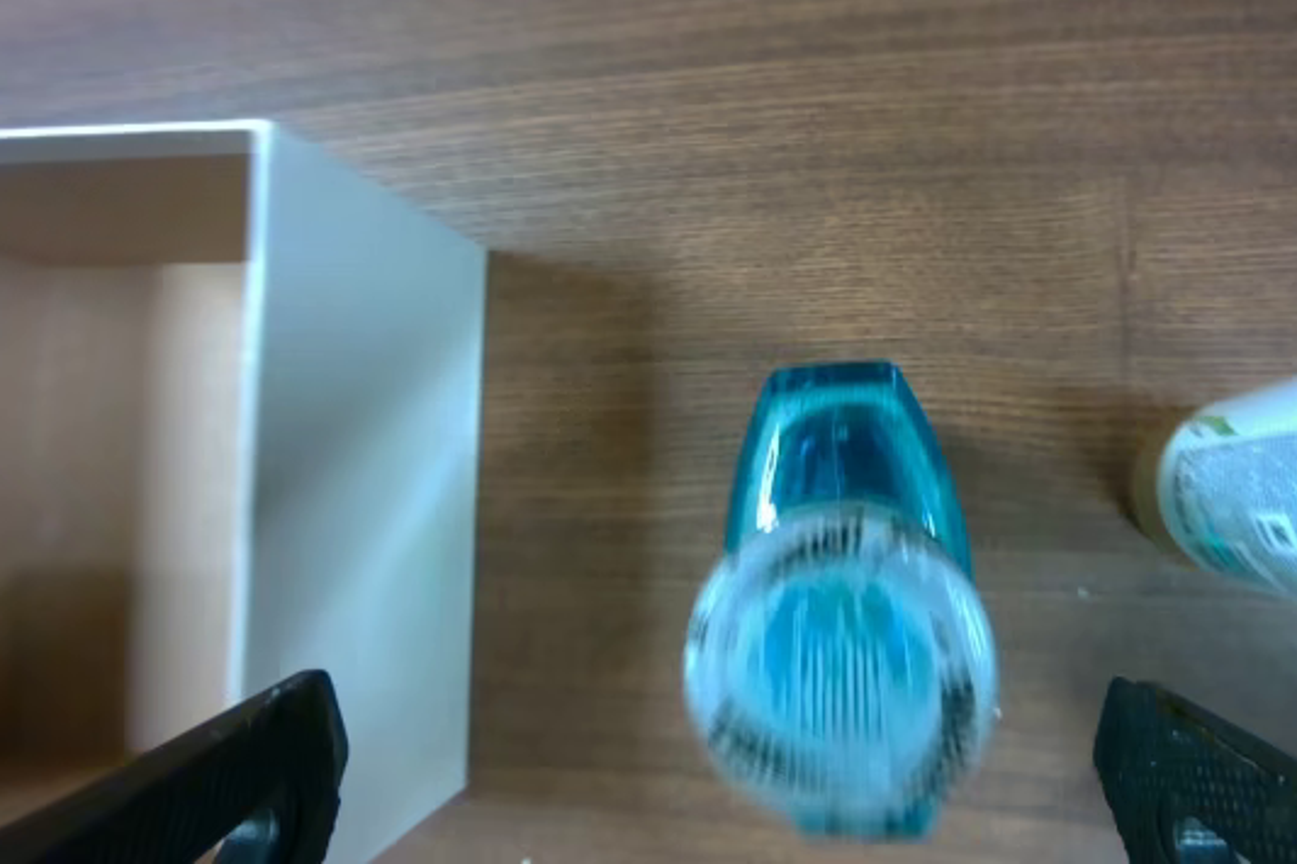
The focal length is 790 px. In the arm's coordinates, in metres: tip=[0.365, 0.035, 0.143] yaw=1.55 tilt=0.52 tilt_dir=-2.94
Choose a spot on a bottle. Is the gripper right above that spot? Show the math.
Bottle: at (840, 646)
Going straight down, the gripper lands at: (738, 713)
Gap right in the picture: about 0.013 m
Gap up in the picture: about 0.011 m
Picture right, in the arm's axes = (cos(yaw), sin(yaw)) = (cos(1.55), sin(1.55)) = (0.021, 1.000)
Picture up, in the arm's axes = (-sin(yaw), cos(yaw)) = (-1.000, 0.021)
Move = gap right * picture right + gap up * picture up = 0.013 * (0.021, 1.000) + 0.011 * (-1.000, 0.021) = (-0.011, 0.013) m
Target = tip + move = (0.365, 0.035) + (-0.011, 0.013) = (0.354, 0.048) m
Length of the move = sqrt((-0.011)^2 + 0.013^2) = 0.017 m
Lined up (within 0.02 m)? 0.017 < 0.02, so yes
